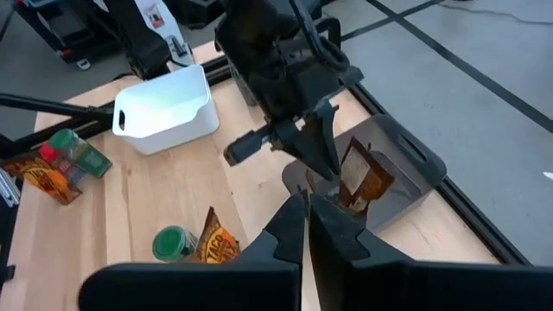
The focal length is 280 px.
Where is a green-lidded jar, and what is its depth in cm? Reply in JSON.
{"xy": [64, 142], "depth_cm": 49.9}
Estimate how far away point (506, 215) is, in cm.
117.8
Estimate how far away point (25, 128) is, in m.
1.910
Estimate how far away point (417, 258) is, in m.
0.385
